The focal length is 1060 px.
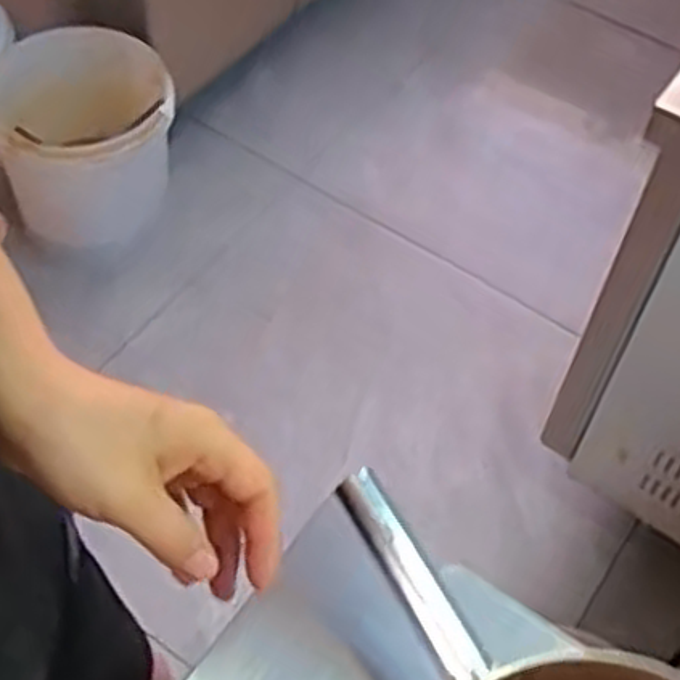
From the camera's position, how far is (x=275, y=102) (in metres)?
2.152

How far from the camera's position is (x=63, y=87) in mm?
1756

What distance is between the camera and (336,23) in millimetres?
2397

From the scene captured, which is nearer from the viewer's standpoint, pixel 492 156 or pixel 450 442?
pixel 450 442

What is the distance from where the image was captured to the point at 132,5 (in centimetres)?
173.8

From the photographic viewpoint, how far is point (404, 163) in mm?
2133

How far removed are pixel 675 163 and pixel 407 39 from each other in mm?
1539

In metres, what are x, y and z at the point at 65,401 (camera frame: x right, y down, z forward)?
(-0.113, 0.025, 0.437)

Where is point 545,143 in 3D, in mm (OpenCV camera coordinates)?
(433, -414, 2209)

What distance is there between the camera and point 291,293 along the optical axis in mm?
1862

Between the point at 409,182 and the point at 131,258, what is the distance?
1.920ft

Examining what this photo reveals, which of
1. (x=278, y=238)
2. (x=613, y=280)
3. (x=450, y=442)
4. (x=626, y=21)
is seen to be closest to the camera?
(x=613, y=280)

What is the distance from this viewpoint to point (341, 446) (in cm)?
175.4

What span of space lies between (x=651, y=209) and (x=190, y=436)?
0.747m

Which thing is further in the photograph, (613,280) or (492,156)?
(492,156)

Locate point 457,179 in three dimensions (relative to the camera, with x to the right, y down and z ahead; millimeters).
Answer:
(235, -323, 2104)

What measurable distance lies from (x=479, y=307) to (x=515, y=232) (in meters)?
0.203

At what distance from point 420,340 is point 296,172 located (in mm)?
457

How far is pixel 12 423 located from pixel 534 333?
148.0cm

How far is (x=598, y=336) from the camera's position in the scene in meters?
1.296

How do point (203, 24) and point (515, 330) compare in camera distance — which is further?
point (203, 24)

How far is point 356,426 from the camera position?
175.9 cm

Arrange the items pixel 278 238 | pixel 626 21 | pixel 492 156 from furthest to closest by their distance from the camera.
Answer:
pixel 626 21, pixel 492 156, pixel 278 238
